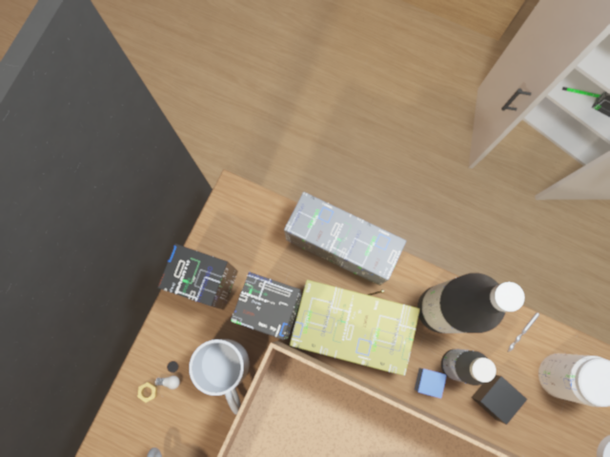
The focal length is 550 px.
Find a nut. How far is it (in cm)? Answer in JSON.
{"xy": [142, 394], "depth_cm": 84.4}
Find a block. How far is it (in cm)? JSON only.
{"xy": [499, 399], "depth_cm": 80.3}
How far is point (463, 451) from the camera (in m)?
0.833
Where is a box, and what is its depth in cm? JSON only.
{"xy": [343, 239], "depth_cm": 80.0}
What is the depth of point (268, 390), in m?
0.850
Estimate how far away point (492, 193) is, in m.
1.783
